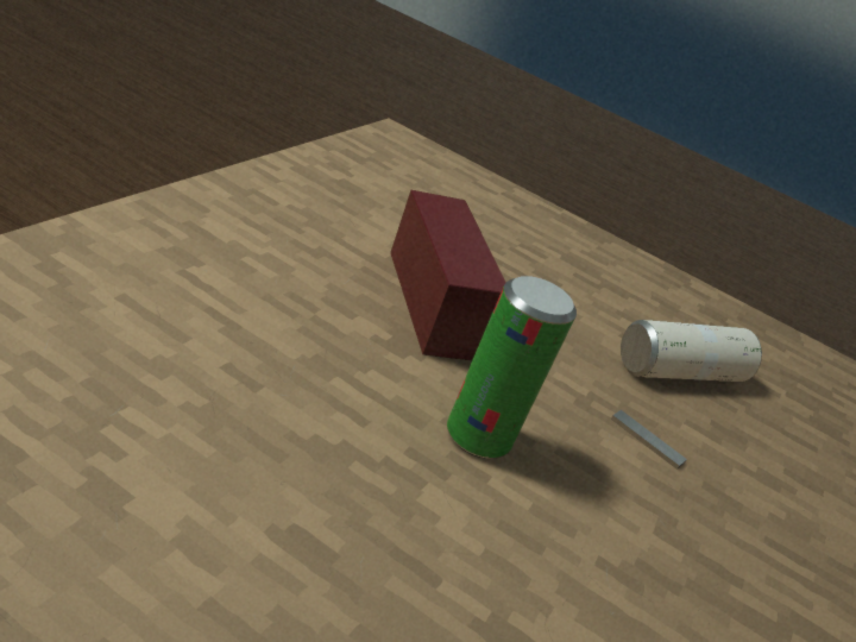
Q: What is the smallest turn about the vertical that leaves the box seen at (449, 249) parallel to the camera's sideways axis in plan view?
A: 78 degrees
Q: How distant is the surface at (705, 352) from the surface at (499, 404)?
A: 0.28 m
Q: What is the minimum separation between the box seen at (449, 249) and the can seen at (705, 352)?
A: 0.15 m
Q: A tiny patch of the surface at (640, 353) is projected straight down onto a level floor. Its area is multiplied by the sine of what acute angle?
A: 0 degrees
